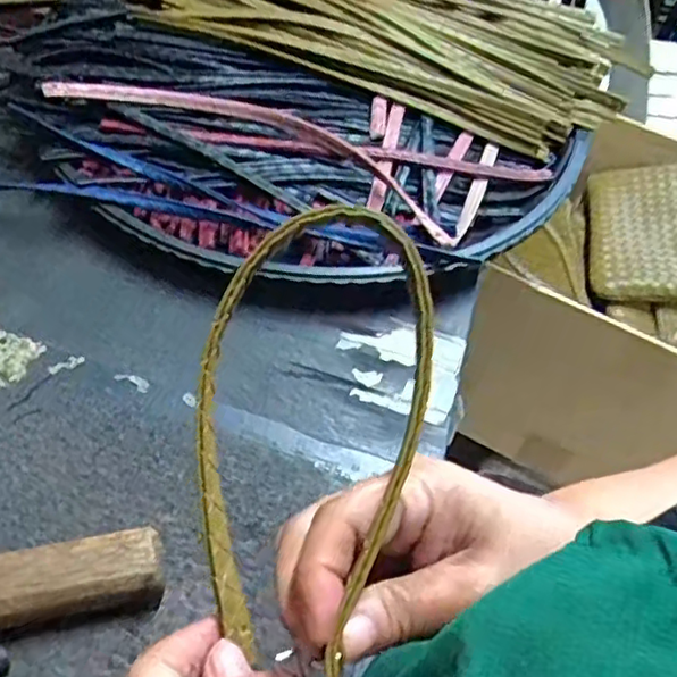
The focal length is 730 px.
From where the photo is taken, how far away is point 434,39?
1.949 ft

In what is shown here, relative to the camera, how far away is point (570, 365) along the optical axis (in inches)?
27.32

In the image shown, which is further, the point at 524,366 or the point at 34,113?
the point at 524,366

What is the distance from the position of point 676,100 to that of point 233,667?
56.82 inches

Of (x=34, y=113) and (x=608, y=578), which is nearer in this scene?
(x=608, y=578)

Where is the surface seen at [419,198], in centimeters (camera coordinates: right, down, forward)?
(5.8, -10.2, 54.0)

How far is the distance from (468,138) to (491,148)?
19mm

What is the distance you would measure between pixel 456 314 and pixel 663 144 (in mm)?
481

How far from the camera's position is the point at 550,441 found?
76.7 centimetres

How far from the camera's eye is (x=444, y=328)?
50.0 centimetres

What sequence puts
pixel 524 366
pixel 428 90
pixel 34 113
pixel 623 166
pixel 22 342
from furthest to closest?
1. pixel 623 166
2. pixel 524 366
3. pixel 428 90
4. pixel 34 113
5. pixel 22 342

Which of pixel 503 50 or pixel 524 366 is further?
pixel 524 366

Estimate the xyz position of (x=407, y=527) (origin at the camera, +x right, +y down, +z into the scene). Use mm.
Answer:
(22, 61, 239)

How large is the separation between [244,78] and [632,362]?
40.8 centimetres

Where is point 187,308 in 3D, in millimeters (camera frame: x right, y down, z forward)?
(-98, -20, 473)

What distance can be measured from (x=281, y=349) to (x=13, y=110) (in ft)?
0.865

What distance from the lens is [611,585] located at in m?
0.209

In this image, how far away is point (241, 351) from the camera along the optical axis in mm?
463

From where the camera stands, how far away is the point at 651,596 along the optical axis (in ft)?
0.659

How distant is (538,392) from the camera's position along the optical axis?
732mm

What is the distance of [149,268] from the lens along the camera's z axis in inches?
19.36

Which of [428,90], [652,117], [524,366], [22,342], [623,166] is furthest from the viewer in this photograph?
[652,117]

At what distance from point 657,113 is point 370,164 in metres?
1.028
